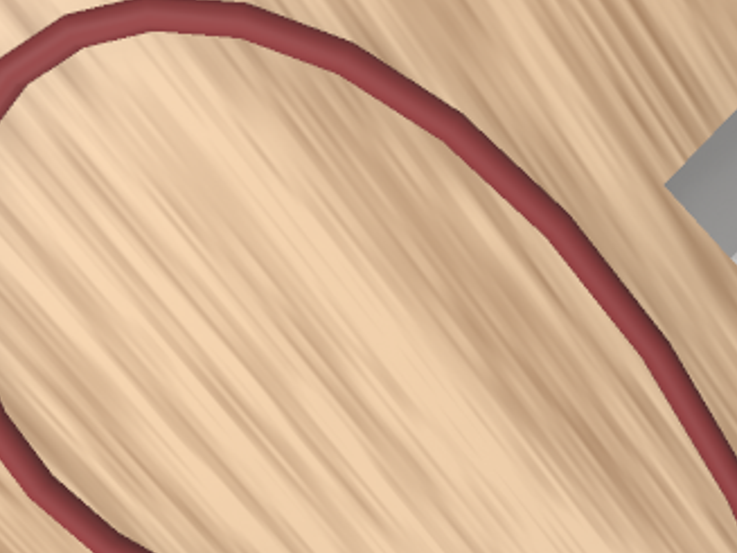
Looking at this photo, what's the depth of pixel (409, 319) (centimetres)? approximately 23.8 cm
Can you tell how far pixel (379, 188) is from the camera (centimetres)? approximately 23.0 cm
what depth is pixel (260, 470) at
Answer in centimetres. approximately 25.0 cm
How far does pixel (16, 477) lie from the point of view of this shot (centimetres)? approximately 24.6 cm
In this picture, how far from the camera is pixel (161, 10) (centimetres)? approximately 21.5 cm
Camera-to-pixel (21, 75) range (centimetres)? approximately 22.0 cm
